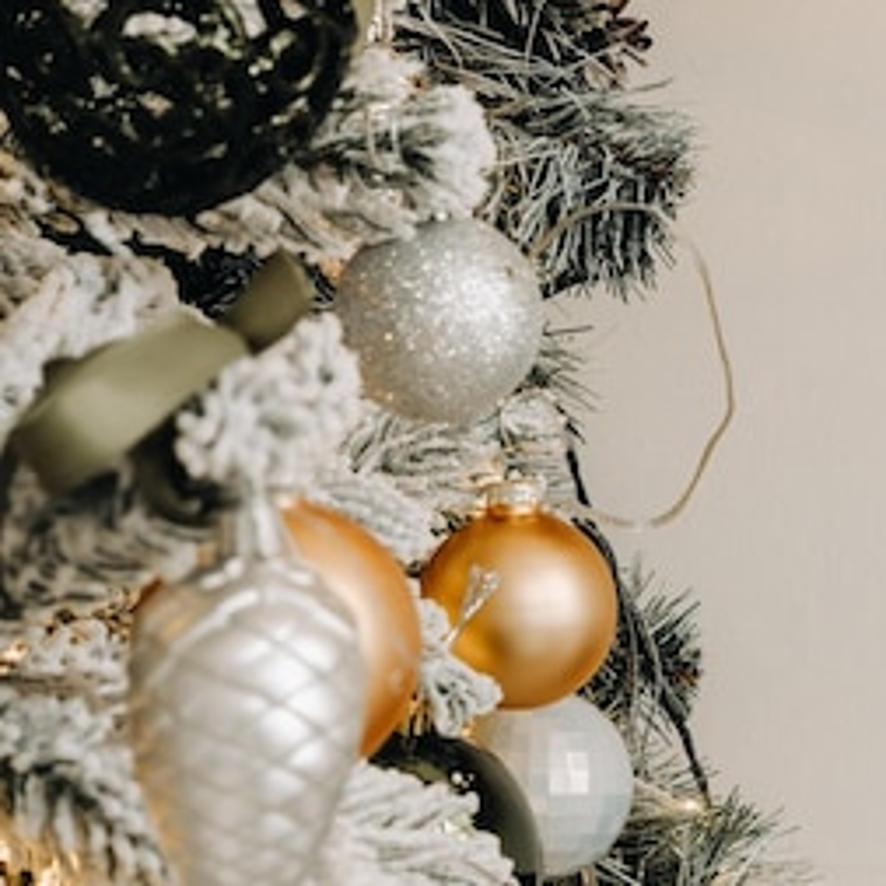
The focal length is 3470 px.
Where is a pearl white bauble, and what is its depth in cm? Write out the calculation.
Location: (565, 775)
Endpoints: (534, 712), (600, 859)
Apparent size = √((600 - 534)² + (859 - 712)²) = 161 px
Physical size ≈ 6.7 cm
Depth = focal length · physical size / apparent size = 3470 · 6.7 / 161 = 144.4 cm
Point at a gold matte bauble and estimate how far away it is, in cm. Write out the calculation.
Location: (365, 607)
Endpoints: (323, 506), (404, 719)
Apparent size = √((404 - 323)² + (719 - 506)²) = 228 px
Physical size ≈ 6.9 cm
Depth = focal length · physical size / apparent size = 3470 · 6.9 / 228 = 105.0 cm
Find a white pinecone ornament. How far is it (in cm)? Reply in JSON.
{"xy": [243, 723], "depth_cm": 90.4}
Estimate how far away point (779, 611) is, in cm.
170.3
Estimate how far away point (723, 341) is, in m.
1.683
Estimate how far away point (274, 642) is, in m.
0.911
